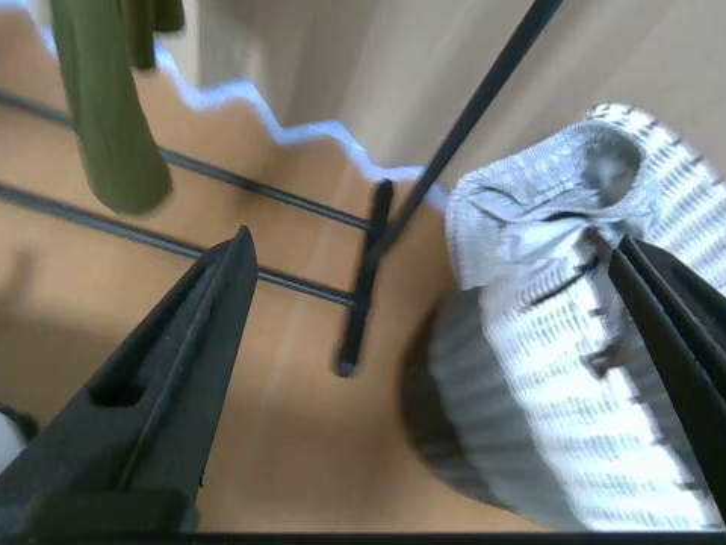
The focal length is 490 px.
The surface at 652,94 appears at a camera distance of 625mm.
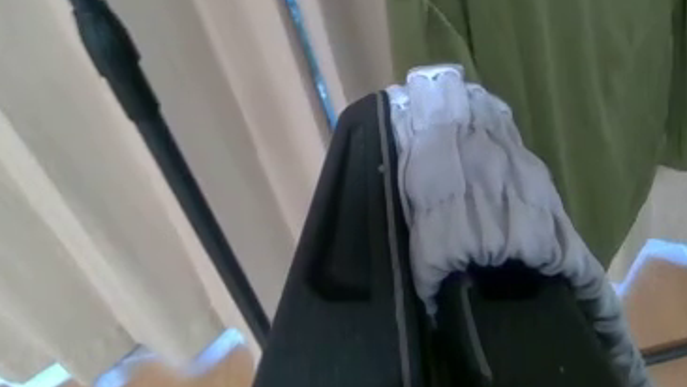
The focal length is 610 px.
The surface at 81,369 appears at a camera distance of 1149mm.
